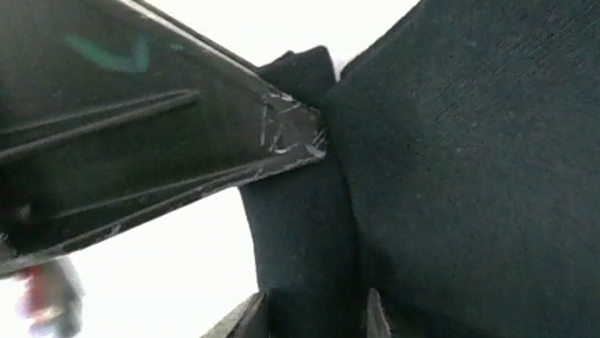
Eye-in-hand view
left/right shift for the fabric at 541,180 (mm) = 48 to the right
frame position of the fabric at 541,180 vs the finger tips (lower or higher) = higher
